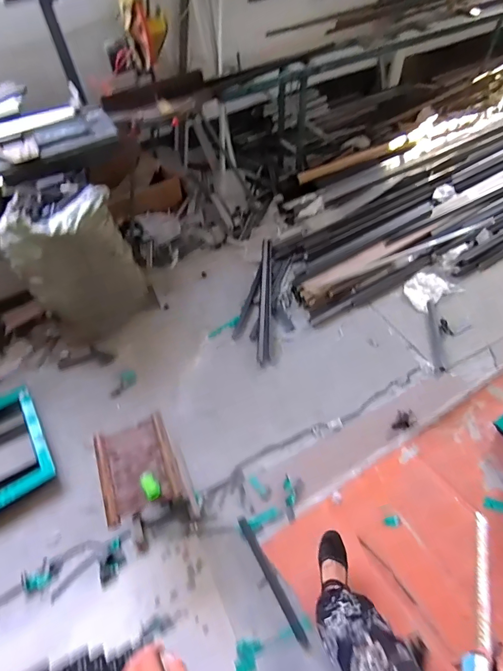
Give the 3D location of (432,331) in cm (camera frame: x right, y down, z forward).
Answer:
(91.1, -1.9, 193.3)

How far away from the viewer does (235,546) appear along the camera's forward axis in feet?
4.447

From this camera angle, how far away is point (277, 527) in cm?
135.9

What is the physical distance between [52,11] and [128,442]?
6.689 feet

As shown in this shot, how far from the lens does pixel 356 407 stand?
1.802 m

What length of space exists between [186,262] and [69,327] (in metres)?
0.788

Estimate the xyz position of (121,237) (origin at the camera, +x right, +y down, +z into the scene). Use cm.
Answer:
(-60.0, -45.2, 177.3)

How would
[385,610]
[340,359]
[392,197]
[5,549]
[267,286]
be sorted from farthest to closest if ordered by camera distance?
[392,197] > [267,286] > [340,359] > [5,549] > [385,610]

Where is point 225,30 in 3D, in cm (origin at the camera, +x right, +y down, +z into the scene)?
(-14.6, -173.9, 219.1)

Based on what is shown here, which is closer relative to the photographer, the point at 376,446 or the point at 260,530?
the point at 260,530

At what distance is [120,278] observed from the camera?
179.6 centimetres

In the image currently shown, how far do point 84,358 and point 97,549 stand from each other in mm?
929

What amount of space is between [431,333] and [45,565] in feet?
6.229

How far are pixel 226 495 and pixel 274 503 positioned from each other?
185 millimetres

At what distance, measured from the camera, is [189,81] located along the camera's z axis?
216.0 cm

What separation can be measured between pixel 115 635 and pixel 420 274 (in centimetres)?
214.1

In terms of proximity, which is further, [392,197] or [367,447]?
[392,197]

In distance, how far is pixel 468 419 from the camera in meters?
1.612

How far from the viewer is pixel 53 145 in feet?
6.020

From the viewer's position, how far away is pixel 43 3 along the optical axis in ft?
5.867

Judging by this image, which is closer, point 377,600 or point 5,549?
point 377,600

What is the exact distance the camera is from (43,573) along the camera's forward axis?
1.328m

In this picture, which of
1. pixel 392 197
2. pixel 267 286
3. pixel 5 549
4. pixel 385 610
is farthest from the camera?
pixel 392 197
